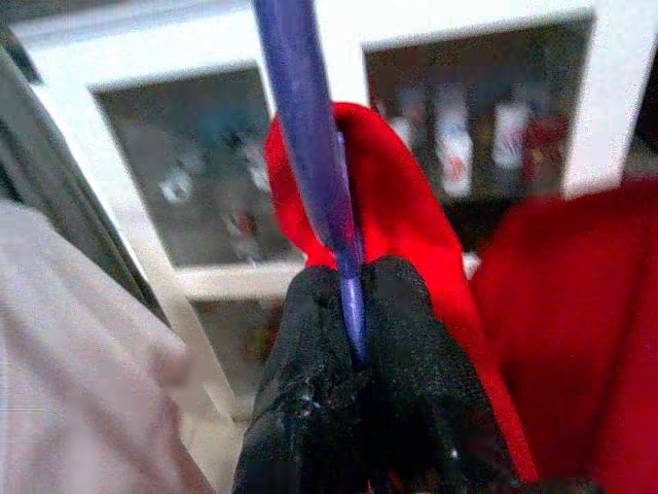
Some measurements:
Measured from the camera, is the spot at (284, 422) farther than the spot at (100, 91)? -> no
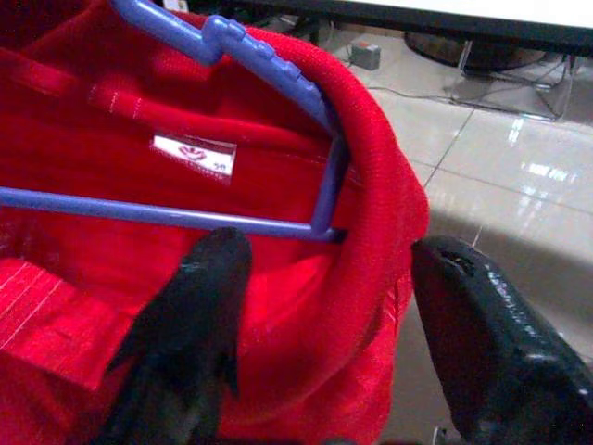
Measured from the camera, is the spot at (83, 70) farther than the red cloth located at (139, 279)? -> no
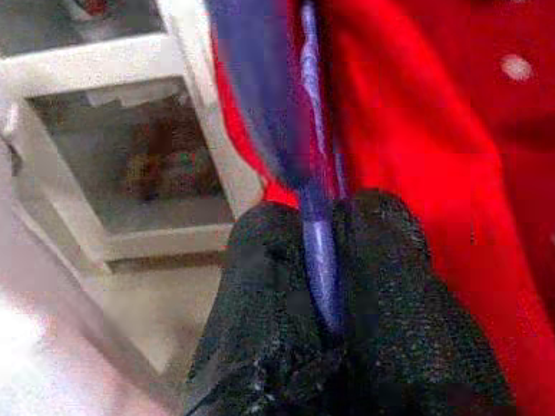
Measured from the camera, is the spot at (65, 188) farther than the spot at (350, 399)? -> yes
